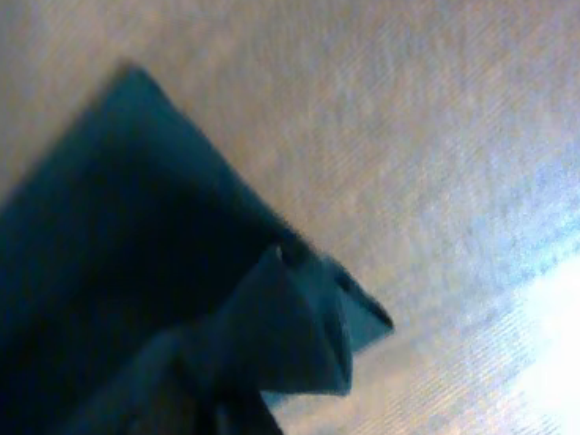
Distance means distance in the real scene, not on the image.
how far the spot at <65, 93> from the spot at <344, 8>
Reply in plain English. -> The distance is about 115 mm.
So how far is the spot at <161, 101> from the spot at <410, 429>? Reply in plain English. -> 153 mm
how far the spot at <95, 375> from the spot at <470, 218>
Reply in plain English. -> My estimate is 162 mm.
How far away does the spot at <95, 375> sit from the point where this was shot? Reply in plain English. -> 212 mm, roughly.
What's the camera depth reading for the spot at <65, 93>? Reply in plain English. -> Somewhere near 199 mm.
Could you estimate how far the spot at <410, 429> is from the camera? Reply in plain English. -> 197 mm, roughly.
